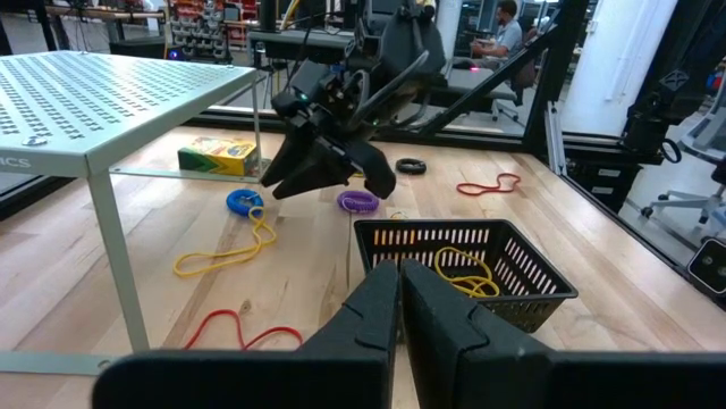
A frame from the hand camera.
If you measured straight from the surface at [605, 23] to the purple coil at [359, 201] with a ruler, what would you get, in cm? 409.5 centimetres.
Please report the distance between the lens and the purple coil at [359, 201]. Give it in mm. 485 millimetres.
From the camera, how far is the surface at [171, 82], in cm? 33.2 centimetres.
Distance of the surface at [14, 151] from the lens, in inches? 6.6 inches.
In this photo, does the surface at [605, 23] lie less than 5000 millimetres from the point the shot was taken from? Yes.
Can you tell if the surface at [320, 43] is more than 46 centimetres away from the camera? Yes.
